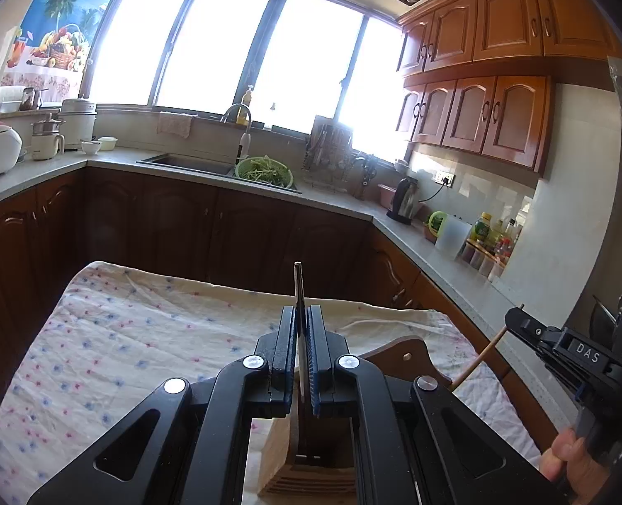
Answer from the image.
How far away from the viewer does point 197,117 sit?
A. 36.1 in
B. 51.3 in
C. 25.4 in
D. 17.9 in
B
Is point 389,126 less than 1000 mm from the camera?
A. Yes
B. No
B
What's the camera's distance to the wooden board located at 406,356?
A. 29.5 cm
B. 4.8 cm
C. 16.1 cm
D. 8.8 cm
C
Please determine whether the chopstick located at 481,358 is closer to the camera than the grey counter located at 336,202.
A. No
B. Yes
B
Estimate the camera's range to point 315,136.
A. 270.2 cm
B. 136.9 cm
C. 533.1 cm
B
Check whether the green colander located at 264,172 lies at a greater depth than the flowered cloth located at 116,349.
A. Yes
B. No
A
